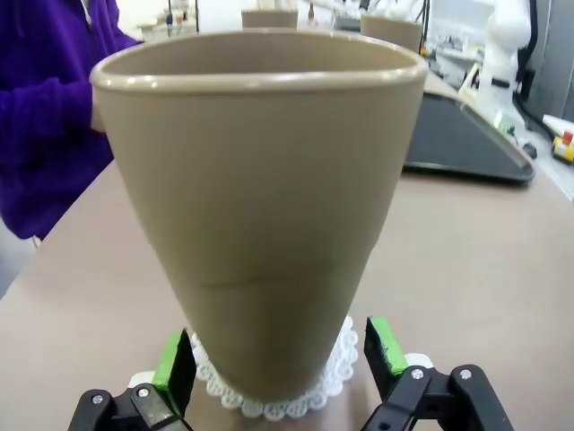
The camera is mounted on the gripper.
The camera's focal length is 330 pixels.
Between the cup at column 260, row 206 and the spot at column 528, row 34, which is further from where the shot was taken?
the spot at column 528, row 34
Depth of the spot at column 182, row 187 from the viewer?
6.1 centimeters
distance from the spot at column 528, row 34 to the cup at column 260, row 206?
93.6 centimeters
